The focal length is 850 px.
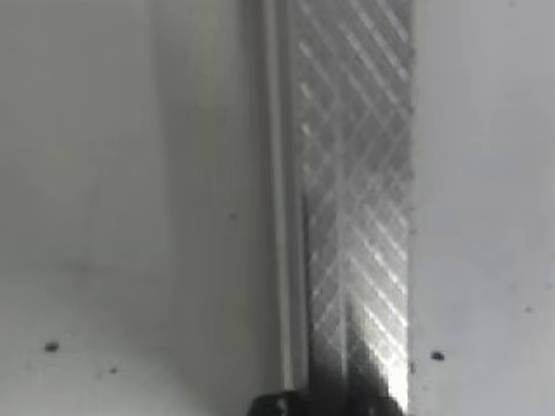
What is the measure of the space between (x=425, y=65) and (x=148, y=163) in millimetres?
38

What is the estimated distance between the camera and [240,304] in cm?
11.7

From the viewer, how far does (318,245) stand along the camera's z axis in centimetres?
10.9

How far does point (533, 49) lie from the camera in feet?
0.369

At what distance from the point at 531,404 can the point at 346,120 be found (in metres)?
0.056

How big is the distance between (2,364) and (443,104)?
0.067 m

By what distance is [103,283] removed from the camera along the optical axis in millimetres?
113

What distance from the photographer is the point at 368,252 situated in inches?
4.36

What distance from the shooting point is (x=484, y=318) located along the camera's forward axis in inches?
4.81

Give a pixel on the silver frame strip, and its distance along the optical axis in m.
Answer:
[349,108], 0.105 m

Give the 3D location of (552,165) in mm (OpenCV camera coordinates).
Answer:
(38, -6, 118)

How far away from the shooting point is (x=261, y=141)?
0.364 ft

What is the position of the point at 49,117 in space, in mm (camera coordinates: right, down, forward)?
(-28, -11, 105)

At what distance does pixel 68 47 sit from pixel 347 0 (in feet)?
0.110

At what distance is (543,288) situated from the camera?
0.404 ft
